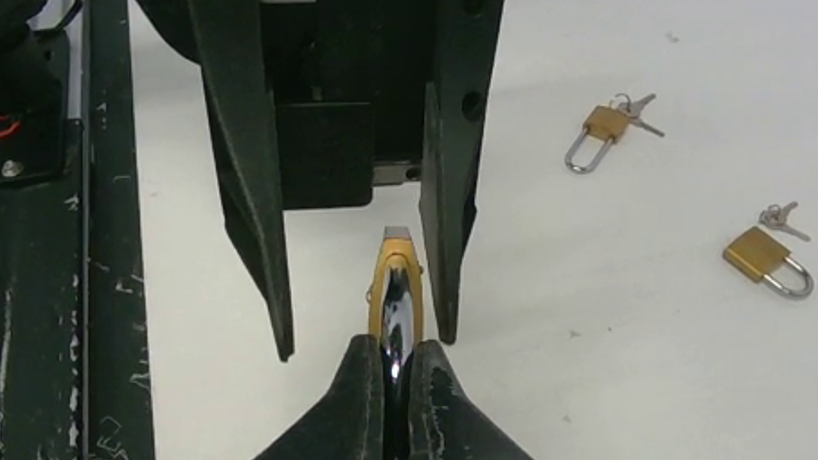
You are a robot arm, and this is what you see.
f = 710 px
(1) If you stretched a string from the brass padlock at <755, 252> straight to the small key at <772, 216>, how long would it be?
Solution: About 2.0 inches
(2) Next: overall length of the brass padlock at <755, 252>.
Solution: About 2.3 inches
